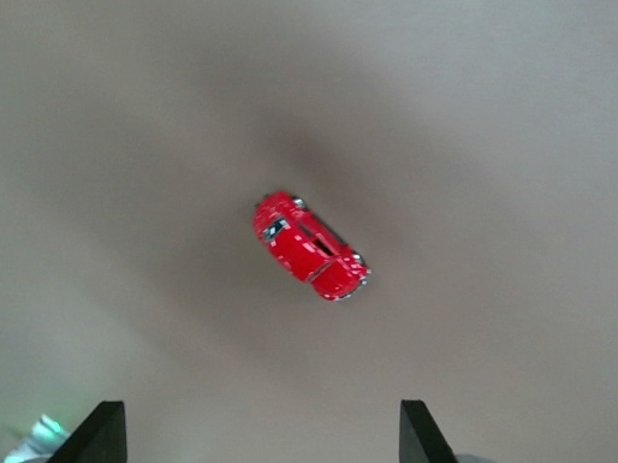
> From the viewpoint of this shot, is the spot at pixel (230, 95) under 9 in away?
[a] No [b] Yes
a
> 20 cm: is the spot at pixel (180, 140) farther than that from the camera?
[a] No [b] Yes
b
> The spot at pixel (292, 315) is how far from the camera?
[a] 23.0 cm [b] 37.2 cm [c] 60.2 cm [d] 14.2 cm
b
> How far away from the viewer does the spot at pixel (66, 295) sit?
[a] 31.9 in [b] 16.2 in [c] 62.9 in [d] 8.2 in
b
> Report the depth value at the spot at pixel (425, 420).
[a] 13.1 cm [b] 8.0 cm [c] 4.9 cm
a
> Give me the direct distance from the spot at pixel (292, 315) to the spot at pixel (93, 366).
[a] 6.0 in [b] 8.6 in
b
